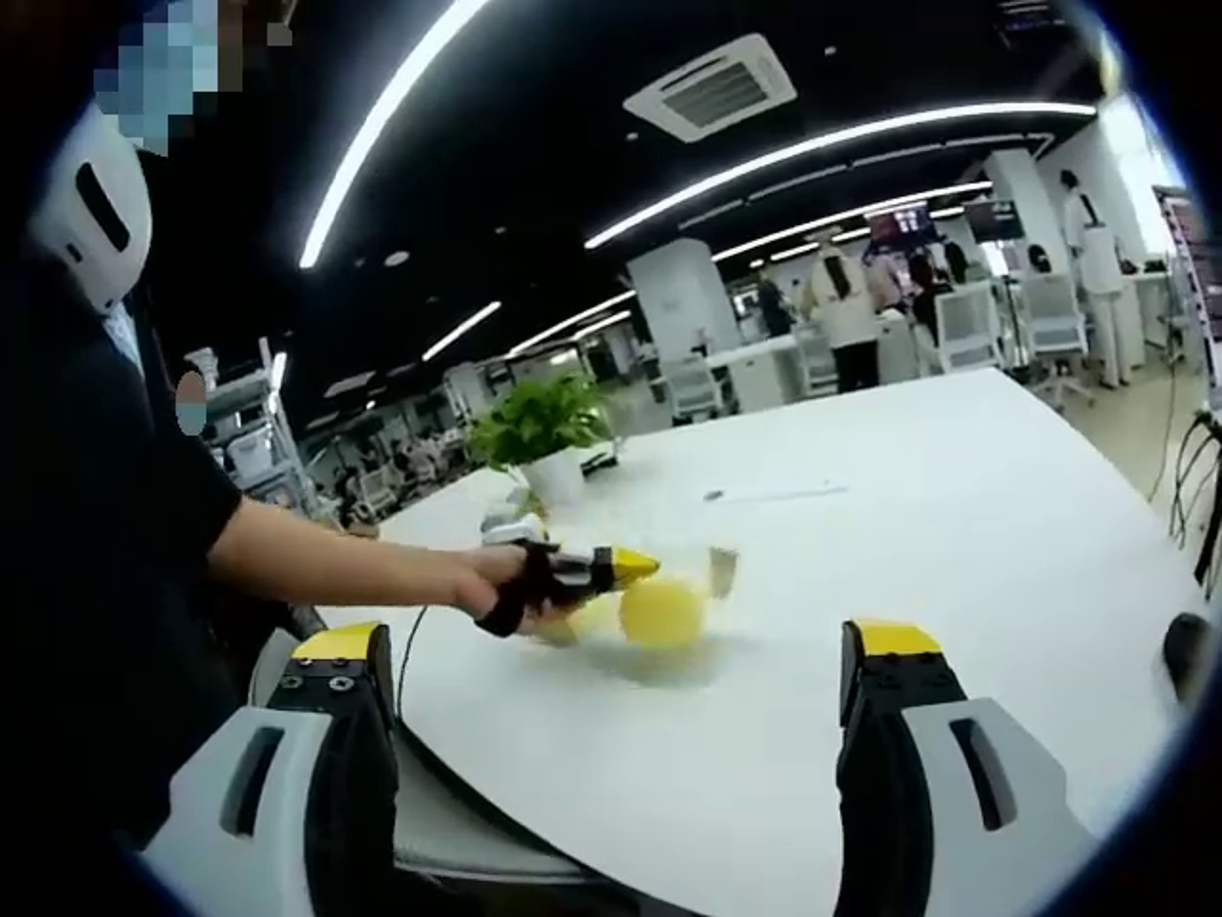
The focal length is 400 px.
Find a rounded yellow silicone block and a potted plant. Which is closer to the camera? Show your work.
Rounded yellow silicone block: pixel (659, 610), depth ≈ 35.6 cm
Potted plant: pixel (537, 430), depth ≈ 90.9 cm
Compare the depths: 35.6 < 90.9
Answer: rounded yellow silicone block
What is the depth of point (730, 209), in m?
4.697
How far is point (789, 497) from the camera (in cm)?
59.3
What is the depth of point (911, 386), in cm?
83.7
